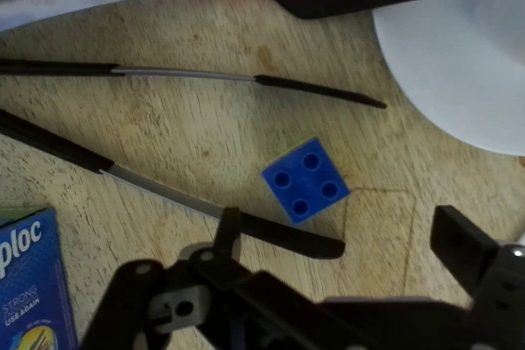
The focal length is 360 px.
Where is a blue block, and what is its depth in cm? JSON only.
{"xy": [302, 176], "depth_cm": 16.8}
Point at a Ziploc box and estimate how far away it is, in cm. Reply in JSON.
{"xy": [12, 300], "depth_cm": 18.7}
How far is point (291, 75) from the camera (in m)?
0.200
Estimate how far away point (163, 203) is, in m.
0.221
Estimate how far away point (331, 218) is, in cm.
21.3
